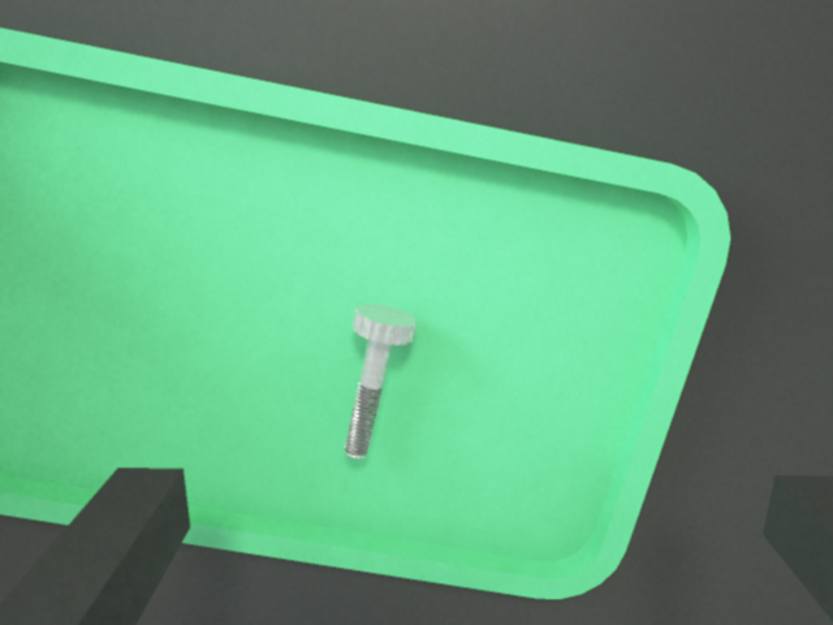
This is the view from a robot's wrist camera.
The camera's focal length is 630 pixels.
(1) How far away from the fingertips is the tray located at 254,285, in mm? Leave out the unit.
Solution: 73
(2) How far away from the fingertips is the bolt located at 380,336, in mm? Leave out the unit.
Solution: 42
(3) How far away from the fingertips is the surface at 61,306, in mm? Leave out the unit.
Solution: 109
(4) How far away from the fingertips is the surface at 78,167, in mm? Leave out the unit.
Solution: 112
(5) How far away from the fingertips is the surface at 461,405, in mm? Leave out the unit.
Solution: 48
